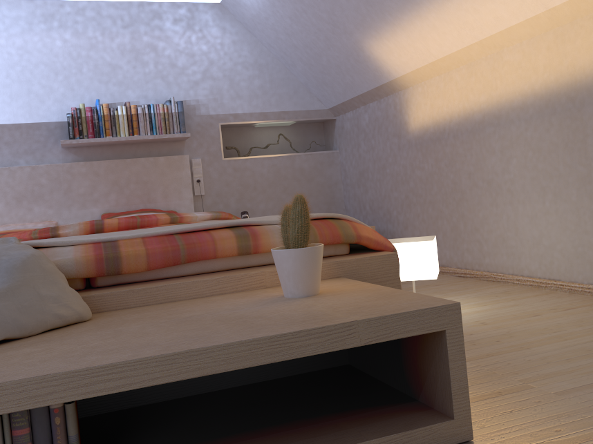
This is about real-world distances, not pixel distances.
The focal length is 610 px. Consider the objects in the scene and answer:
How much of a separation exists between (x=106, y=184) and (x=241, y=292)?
118 inches

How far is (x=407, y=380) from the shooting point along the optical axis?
152 cm

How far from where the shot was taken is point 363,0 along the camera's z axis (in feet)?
11.9

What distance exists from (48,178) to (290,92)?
2.02 m

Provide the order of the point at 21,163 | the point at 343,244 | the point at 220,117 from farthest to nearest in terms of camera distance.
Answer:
1. the point at 220,117
2. the point at 21,163
3. the point at 343,244

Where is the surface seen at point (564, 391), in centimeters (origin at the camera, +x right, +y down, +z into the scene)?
(69, 44, 160)

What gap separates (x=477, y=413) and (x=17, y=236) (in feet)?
9.06

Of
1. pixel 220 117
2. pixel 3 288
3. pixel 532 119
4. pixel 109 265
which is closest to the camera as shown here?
pixel 3 288

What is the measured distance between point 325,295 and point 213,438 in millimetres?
462

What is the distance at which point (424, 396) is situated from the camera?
1.45 metres

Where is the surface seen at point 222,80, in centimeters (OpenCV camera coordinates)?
(-59, -114, 490)

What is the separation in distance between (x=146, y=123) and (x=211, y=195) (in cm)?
77

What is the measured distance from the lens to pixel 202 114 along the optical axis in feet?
15.9

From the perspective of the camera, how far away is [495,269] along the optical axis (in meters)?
3.43

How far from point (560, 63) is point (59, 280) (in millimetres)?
2381

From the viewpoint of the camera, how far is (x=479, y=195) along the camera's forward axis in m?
3.49

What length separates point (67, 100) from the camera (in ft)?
14.8

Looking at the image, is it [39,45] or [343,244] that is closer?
[343,244]

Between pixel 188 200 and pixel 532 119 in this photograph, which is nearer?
pixel 532 119

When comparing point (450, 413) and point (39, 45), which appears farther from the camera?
point (39, 45)

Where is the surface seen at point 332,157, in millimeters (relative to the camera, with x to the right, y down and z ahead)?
(304, -549, 5220)

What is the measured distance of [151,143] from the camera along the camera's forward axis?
15.5 feet

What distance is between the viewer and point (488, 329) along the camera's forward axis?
2350 mm
